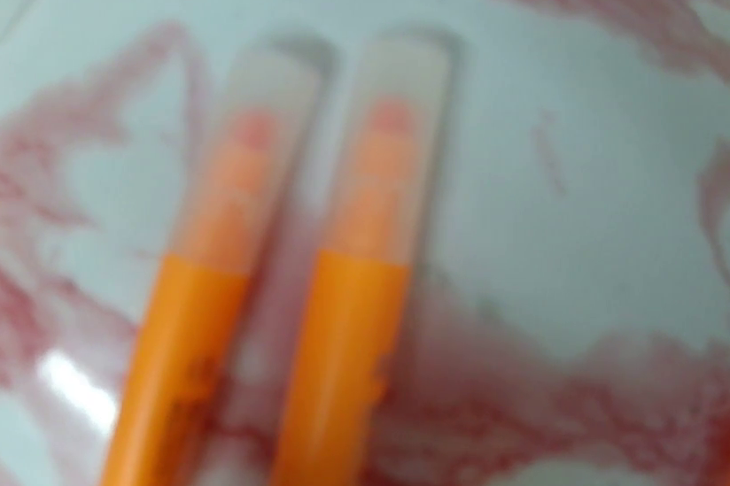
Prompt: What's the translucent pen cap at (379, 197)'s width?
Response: 1.5 cm

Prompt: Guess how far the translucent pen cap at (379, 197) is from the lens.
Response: 10.0 cm

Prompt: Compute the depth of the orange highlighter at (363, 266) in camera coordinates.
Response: 9.1 cm

